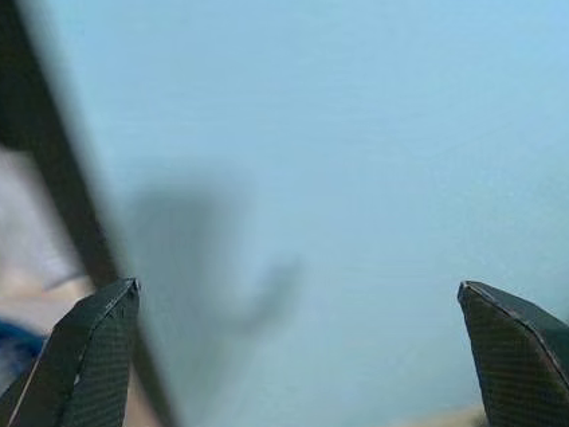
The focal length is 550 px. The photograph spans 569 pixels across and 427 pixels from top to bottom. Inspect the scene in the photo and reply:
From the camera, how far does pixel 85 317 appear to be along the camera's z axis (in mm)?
89

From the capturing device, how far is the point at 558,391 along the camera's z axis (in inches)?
3.04

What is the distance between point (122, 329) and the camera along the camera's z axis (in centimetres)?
9.5

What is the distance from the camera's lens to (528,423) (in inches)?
3.35

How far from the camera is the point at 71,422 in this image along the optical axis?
7.0 centimetres

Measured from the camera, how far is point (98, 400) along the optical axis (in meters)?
0.080

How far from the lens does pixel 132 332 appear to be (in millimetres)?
102

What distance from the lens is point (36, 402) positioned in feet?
0.229
